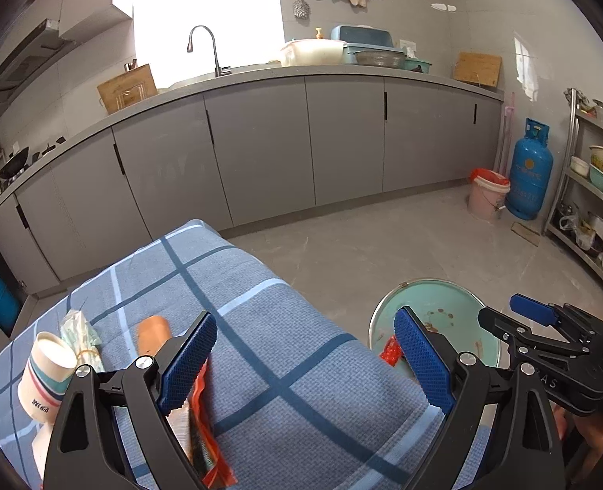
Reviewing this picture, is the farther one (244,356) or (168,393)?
(244,356)

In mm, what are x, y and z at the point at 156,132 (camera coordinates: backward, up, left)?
(-796, 467, 602)

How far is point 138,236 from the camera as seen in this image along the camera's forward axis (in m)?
1.018

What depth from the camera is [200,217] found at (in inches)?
42.69

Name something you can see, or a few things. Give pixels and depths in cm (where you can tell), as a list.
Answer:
- orange-brown cylinder [153, 333]: 16.3 cm
- blue checked cloth [306, 361]: 19.1 cm
- orange-red snack wrapper [204, 428]: 14.1 cm
- striped paper cup [47, 377]

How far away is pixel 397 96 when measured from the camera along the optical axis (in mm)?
1004

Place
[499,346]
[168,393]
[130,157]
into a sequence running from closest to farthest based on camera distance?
[168,393]
[499,346]
[130,157]

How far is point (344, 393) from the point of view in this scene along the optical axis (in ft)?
0.535

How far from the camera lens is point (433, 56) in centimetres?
137.0

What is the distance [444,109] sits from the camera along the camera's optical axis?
110.6cm

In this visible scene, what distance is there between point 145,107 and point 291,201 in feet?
2.701

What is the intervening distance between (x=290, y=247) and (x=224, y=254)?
0.818 m

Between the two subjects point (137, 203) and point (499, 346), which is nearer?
point (499, 346)

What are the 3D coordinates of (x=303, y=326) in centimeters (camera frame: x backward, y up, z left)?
(-22.1, -7.7, -0.2)

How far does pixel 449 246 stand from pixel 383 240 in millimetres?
341

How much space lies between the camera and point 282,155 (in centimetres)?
104.0

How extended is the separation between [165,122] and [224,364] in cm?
98.2

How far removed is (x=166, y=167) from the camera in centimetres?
89.6
